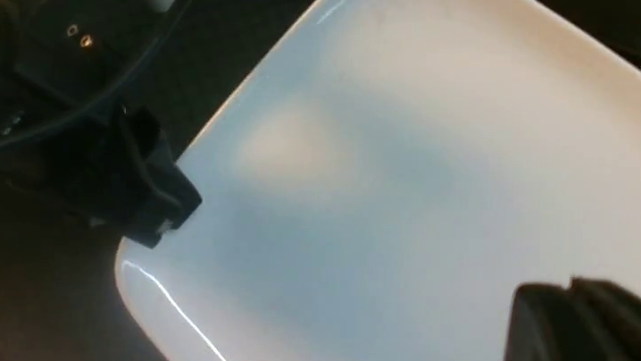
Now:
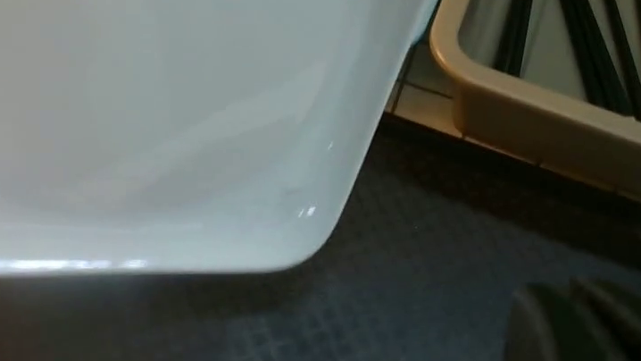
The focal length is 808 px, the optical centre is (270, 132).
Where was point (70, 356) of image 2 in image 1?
[42, 208]
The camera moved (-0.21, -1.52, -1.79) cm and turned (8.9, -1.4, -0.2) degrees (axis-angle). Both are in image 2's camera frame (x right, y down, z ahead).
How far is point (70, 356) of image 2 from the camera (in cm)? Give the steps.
In image 1: (42, 208)
Lens distortion: small
Without the rotation = (42, 208) rotated by (-8.9, 1.4, 0.2) degrees = (57, 336)
Disparity in y = 336 − 356 = -20 px
Pixels from centre = 336 − 132 = 204 px
Depth = (focal length × move down − pixels from centre × move ahead) / disparity = (808 × (-1.52) − 204 × (-1.79)) / (-20) = (-1228.16 − (-365.16)) / (-20) = -863 / (-20) = 43.1 cm
